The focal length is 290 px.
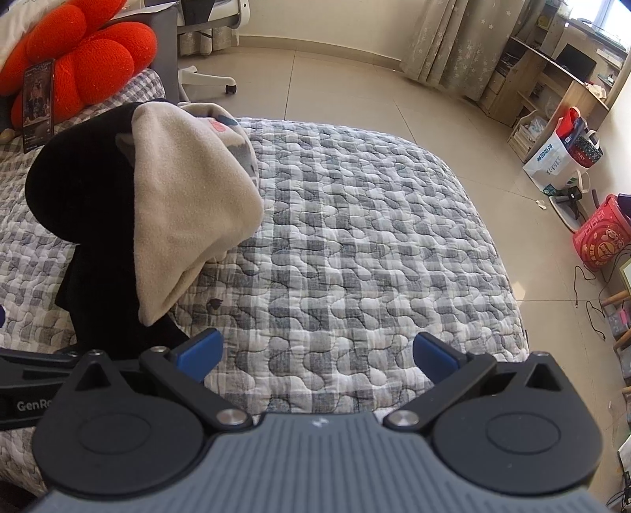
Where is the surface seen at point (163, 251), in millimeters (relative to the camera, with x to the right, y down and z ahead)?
(-86, -5, 149)

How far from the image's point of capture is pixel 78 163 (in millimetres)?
147

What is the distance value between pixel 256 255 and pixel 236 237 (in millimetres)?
66

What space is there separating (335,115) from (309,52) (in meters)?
1.017

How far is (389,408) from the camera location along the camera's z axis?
0.659 ft

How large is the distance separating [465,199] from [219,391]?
0.383 metres

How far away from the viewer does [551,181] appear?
124.4 centimetres

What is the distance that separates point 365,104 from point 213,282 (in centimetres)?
146.6

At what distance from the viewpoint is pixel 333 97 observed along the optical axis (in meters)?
1.362

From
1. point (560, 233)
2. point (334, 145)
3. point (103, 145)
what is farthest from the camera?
point (560, 233)

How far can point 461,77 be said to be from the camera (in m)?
1.661

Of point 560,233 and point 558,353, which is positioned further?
point 560,233

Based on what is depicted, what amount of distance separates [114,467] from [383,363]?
213mm

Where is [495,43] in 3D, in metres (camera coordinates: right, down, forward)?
(1.290, -1.578, 1.374)

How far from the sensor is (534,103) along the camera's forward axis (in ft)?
4.914

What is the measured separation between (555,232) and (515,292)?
0.664 m

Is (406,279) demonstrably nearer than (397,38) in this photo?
Yes

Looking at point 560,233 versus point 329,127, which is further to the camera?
point 560,233

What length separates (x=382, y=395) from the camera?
0.677 feet

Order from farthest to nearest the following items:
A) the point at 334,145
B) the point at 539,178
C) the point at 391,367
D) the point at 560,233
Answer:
1. the point at 539,178
2. the point at 560,233
3. the point at 334,145
4. the point at 391,367

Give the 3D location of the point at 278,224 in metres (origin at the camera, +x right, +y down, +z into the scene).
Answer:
(-0.037, -0.036, 0.280)

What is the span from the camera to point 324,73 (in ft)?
5.030

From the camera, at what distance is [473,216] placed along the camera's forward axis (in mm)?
350
